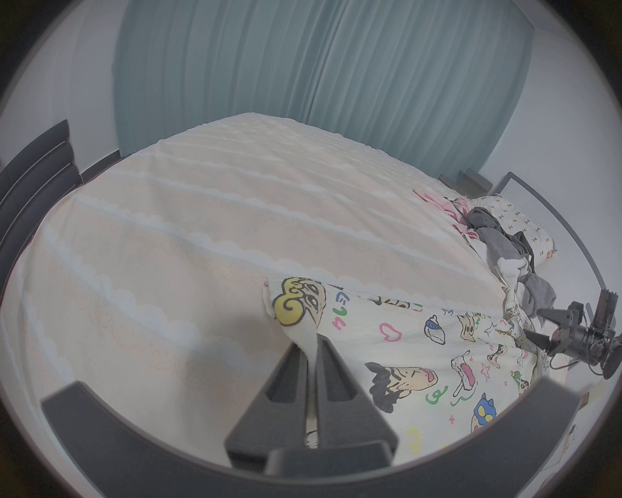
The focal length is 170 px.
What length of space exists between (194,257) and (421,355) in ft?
0.661

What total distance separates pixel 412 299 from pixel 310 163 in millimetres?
309

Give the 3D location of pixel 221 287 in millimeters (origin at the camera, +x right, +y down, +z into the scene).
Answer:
(-64, 28, 112)

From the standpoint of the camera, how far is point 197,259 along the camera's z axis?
121 mm

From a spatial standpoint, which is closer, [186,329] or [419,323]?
[186,329]

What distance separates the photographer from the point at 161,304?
3.50 inches

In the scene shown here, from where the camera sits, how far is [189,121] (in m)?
0.871

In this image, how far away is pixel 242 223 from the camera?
0.163 metres

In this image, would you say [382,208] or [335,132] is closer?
[382,208]

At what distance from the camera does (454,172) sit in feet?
3.947

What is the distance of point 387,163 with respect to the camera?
63.5 cm

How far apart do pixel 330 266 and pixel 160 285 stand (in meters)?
0.143

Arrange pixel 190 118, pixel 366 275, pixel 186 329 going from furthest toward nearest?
pixel 190 118
pixel 366 275
pixel 186 329

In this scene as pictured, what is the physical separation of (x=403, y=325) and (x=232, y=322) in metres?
0.135

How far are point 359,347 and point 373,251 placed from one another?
11.6 cm

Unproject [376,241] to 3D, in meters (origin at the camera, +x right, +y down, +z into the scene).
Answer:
(0.084, -0.009, 0.205)

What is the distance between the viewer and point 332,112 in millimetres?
904

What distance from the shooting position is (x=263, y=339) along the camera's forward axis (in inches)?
3.84

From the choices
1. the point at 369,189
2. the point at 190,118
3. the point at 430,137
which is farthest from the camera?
the point at 430,137

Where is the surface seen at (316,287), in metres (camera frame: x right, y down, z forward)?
(0.004, 0.026, 0.111)

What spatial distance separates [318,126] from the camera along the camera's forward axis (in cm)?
97.1

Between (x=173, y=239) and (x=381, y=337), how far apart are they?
192mm

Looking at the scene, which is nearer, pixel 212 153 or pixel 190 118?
pixel 212 153
